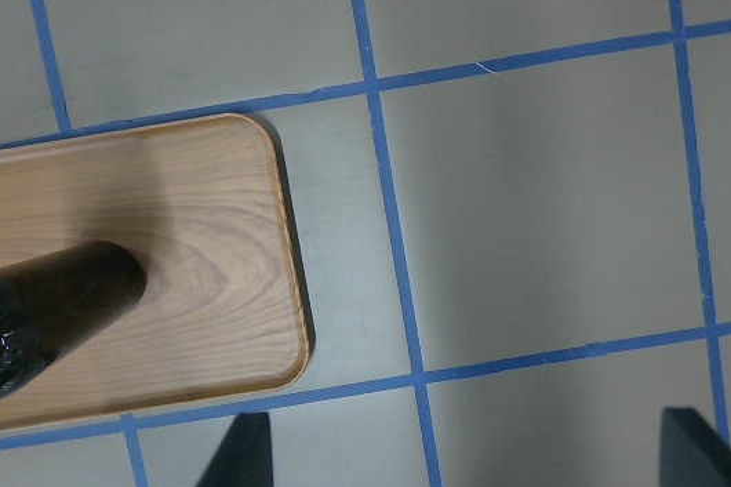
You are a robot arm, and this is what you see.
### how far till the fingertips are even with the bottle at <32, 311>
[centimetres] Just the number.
20.0

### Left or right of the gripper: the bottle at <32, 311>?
left

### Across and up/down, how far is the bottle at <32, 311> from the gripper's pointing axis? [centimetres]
22.8 left; 2.9 down

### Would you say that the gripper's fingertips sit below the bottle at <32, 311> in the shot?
yes

